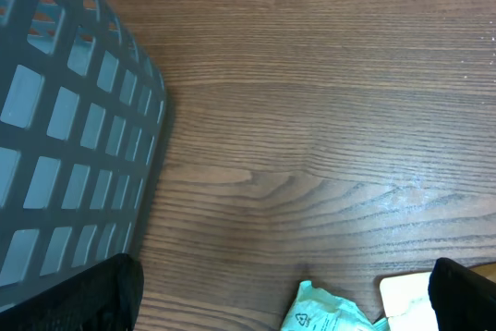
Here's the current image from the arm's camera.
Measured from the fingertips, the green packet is 16 centimeters away.
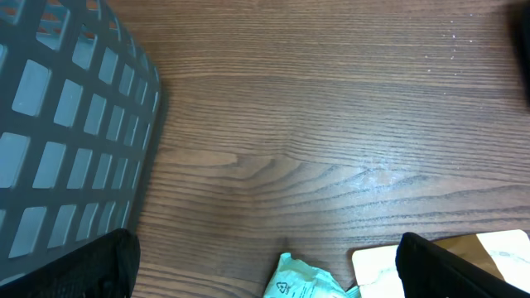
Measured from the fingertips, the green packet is 16 centimeters away.
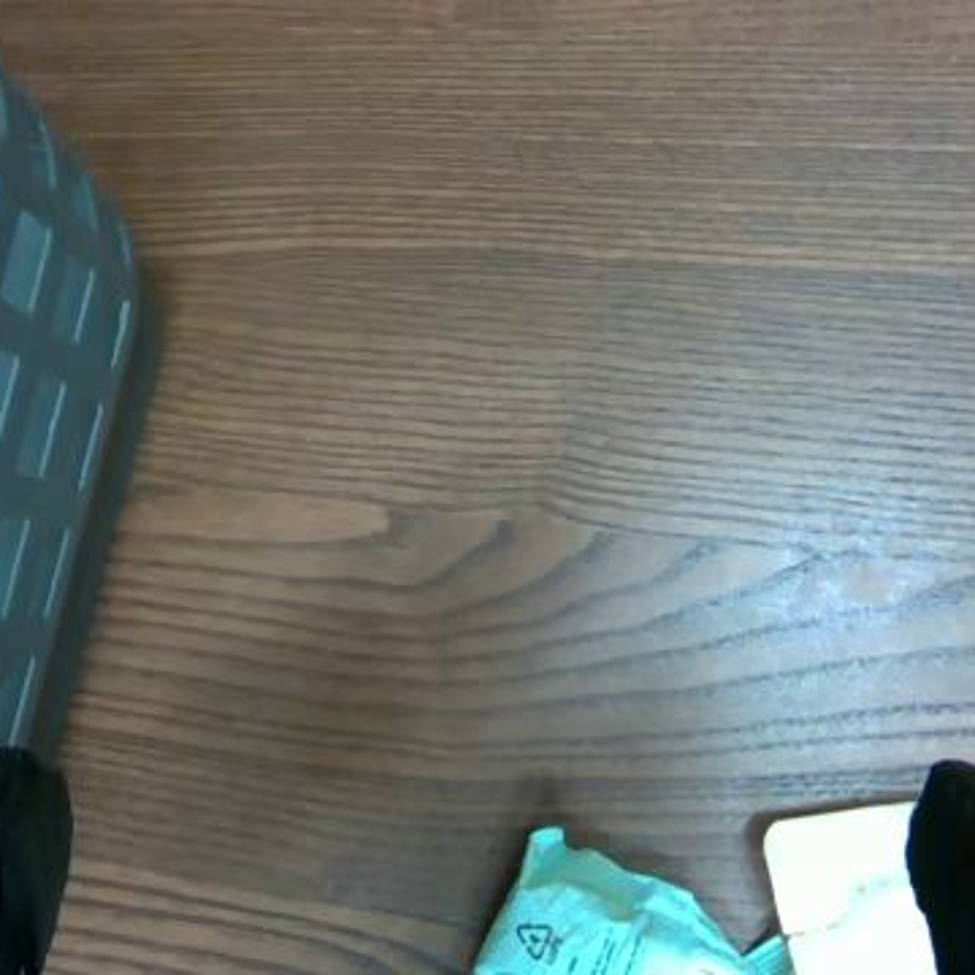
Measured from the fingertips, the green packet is 16 centimeters away.
